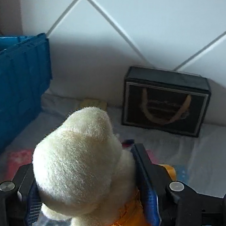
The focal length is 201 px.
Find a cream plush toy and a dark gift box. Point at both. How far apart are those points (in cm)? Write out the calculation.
Cream plush toy: at (83, 166), depth ≈ 8.3 cm
Dark gift box: at (165, 101), depth ≈ 58.7 cm
Offset across the image ≈ 22.6 cm
Depth offset = 58.7 - 8.3 = 50.4 cm
Distance = √(offset across the image² + depth offset²) = √(22.6² + 50.4²) = 55.2 cm
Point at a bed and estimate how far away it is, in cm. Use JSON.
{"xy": [220, 166], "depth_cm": 48.1}
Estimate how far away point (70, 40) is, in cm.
74.8
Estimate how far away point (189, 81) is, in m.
0.581
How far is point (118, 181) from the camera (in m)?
0.093
